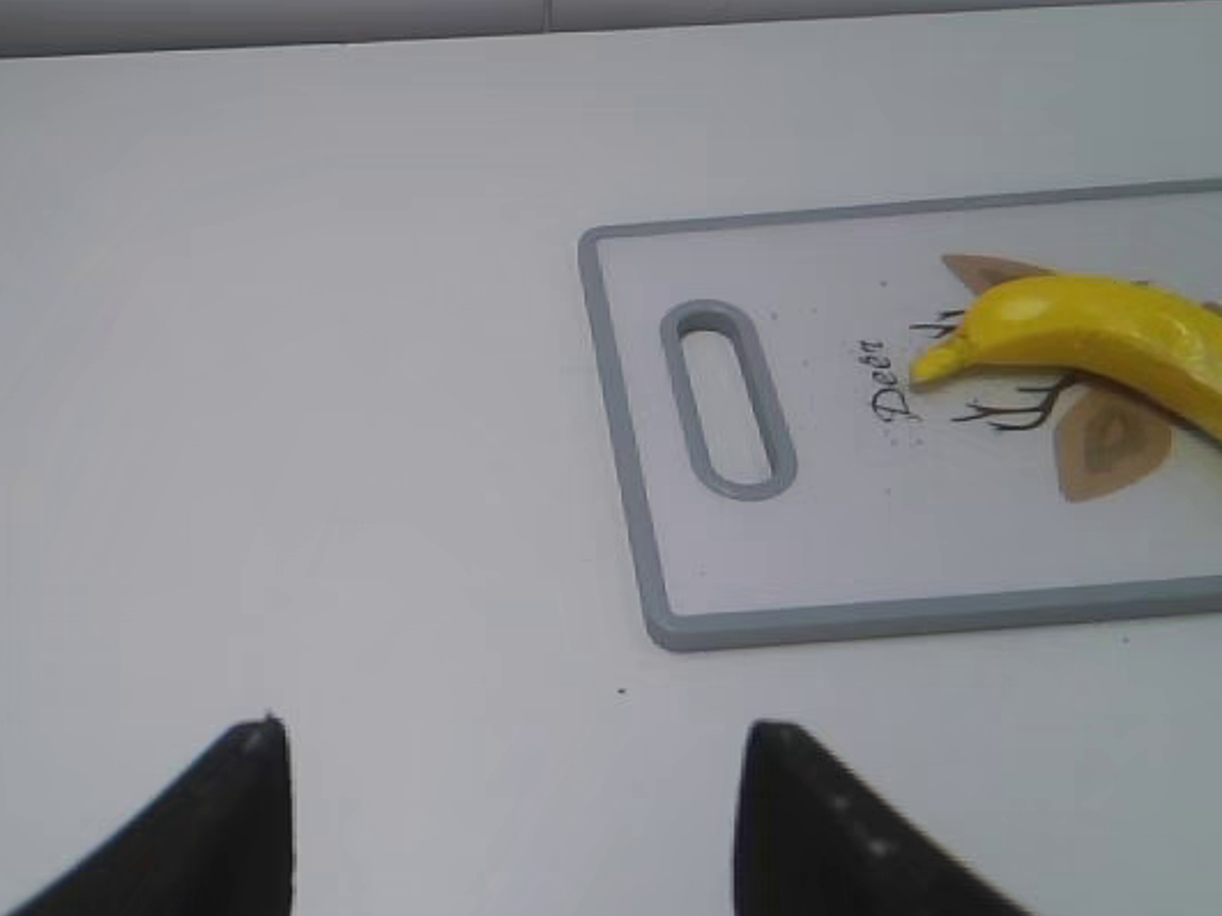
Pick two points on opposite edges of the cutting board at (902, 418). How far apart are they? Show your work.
True size ≈ 20.7 cm
Opposite edges: (612, 441), (1142, 400)
Size in pixels = sqrt((1142 - 612)^2 + (441 - 400)^2) = 532 px
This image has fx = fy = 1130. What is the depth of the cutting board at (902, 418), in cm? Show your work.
Depth = focal length * true size / size in pixels = 1130 * 20.7 / 532 = 44.0 cm
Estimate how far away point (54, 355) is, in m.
0.502
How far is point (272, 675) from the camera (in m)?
0.395
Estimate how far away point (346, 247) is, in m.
0.540
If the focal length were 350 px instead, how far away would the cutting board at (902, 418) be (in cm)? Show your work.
Depth = focal length * true size / size in pixels = 350 * 20.7 / 532 = 13.6 cm
